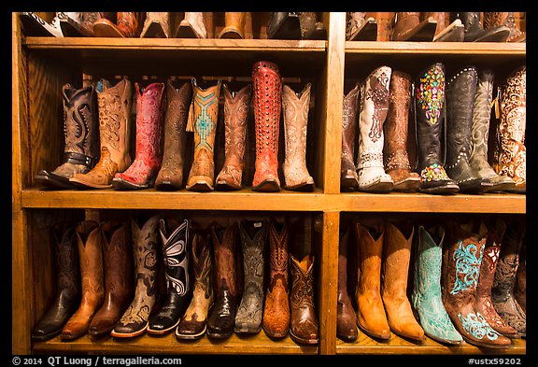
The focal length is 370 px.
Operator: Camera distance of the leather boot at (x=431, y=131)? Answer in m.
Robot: 1.088 m.
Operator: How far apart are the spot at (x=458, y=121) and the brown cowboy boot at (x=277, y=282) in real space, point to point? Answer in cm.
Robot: 71.5 cm.
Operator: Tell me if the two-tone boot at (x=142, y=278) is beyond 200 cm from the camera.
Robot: No.
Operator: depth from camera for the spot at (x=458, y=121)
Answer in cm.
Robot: 108.9 cm.
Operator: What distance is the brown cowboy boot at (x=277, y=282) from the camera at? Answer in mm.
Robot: 1105 mm.
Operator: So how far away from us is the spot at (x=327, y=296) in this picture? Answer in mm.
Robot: 994 mm.
